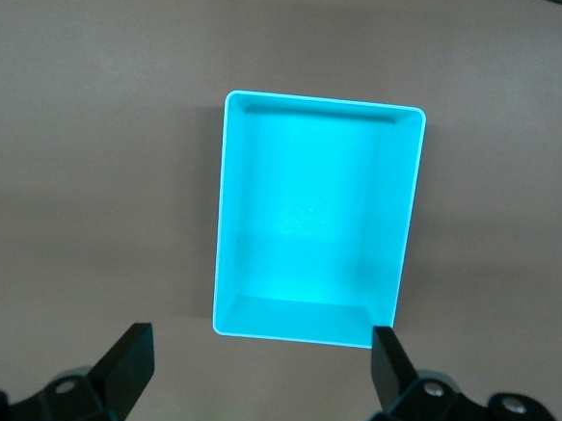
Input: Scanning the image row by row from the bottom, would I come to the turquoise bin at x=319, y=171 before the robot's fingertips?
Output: No.
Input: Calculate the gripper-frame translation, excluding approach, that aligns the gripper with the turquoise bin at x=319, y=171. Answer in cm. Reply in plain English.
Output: 6 cm to the right and 5 cm up, then it's aligned.
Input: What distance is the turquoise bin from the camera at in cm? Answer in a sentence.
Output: It's 55 cm away.
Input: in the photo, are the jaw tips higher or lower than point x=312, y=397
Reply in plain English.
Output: The jaw tips are higher in the photo.
